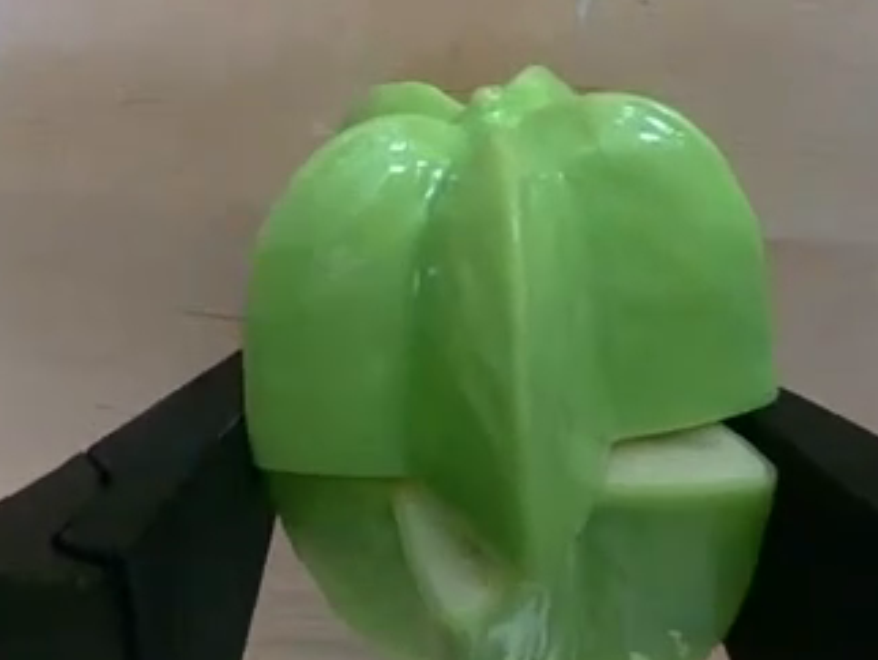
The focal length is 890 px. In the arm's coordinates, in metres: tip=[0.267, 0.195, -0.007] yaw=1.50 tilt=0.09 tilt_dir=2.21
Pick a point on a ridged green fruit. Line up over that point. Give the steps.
Ridged green fruit: pixel (511, 377)
Going straight down, the gripper lands at: (488, 389)
Gap right in the picture: about -0.003 m
Gap up in the picture: about 0.017 m
Picture right, in the arm's axes = (cos(yaw), sin(yaw)) = (cos(1.50), sin(1.50)) = (0.071, 0.997)
Picture up, in the arm's axes = (-sin(yaw), cos(yaw)) = (-0.997, 0.071)
Move = gap right * picture right + gap up * picture up = -0.003 * (0.071, 0.997) + 0.017 * (-0.997, 0.071) = (-0.017, -0.002) m
New position = tip + move = (0.267, 0.195) + (-0.017, -0.002) = (0.250, 0.193) m
Length of the move = sqrt((-0.017)^2 + (-0.002)^2) = 0.017 m
Lined up to begin with (within 0.02 m)? 0.017 < 0.02, so yes
